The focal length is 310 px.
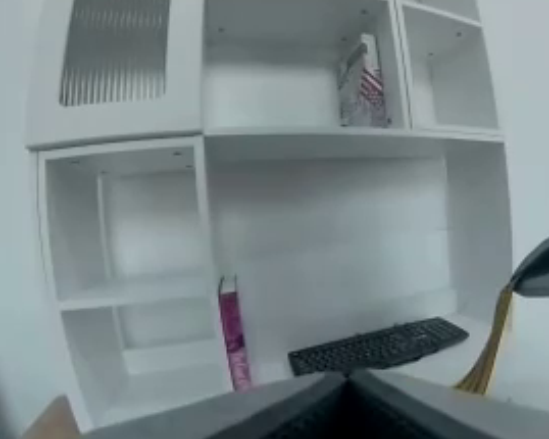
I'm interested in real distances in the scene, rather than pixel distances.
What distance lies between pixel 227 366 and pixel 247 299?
300 mm

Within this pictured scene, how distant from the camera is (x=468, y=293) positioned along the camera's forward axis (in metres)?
0.783

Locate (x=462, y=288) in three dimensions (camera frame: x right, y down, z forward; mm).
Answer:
(566, 217, 809)

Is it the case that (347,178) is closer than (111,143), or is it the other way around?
(111,143)

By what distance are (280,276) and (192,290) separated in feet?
1.108

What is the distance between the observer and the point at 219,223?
2.625ft

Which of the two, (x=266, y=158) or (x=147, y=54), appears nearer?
(x=147, y=54)

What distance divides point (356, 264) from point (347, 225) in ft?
0.369

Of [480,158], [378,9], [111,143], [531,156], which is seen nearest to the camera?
[111,143]

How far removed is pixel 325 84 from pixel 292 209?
1.154ft

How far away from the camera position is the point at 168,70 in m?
0.485

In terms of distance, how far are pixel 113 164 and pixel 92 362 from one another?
0.377m

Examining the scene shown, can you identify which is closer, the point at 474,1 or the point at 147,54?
the point at 147,54

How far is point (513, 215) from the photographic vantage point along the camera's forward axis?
2.019 feet

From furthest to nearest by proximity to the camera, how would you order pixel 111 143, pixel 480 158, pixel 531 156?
pixel 531 156 → pixel 480 158 → pixel 111 143

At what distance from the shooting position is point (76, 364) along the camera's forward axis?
0.483 meters

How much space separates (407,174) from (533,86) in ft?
2.344

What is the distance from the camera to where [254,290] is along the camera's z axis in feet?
2.646

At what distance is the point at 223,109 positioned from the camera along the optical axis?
2.482ft

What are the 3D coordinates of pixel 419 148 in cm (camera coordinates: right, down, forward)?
(35.0, -18.0, 68.6)

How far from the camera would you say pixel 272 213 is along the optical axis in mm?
810

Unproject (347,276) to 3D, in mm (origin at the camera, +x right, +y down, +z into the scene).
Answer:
(200, 160, 825)

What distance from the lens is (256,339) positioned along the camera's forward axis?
0.796 meters
